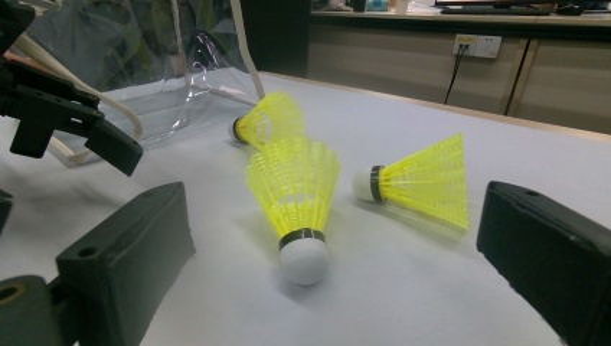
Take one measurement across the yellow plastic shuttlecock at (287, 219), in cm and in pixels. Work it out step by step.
Physical span ≈ 7.9 cm
Edge pixels: (281, 269), (297, 137)
Apparent span = √((297 - 281)² + (269 - 137)²) = 133 px
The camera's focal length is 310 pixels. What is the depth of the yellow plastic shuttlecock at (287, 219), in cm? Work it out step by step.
Distance from the camera = focal length × physical span / apparent span = 310 × 7.9 / 133 = 18.4 cm
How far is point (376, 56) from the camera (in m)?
1.49
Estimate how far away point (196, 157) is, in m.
0.31
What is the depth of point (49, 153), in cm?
31.9
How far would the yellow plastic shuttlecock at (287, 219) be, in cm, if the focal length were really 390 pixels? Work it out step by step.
Distance from the camera = focal length × physical span / apparent span = 390 × 7.9 / 133 = 23.2 cm
